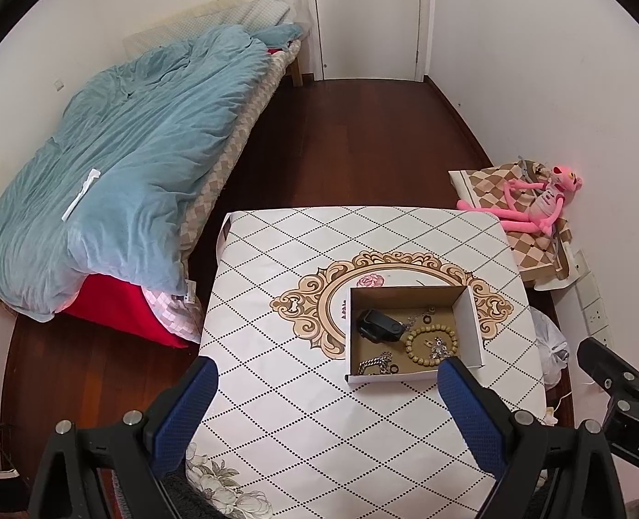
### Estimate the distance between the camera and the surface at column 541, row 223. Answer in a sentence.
From the viewpoint of this photo, the surface at column 541, row 223 is 25.2 inches away.

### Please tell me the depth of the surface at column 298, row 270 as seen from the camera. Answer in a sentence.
In camera coordinates, the surface at column 298, row 270 has a depth of 19.0 inches.

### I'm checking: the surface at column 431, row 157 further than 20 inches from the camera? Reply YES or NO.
YES

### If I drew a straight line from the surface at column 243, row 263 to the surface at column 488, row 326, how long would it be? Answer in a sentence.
Going straight from the surface at column 243, row 263 to the surface at column 488, row 326 covers 17.3 inches.

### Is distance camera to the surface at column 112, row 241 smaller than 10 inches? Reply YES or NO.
NO

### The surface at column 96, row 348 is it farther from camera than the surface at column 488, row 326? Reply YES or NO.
YES

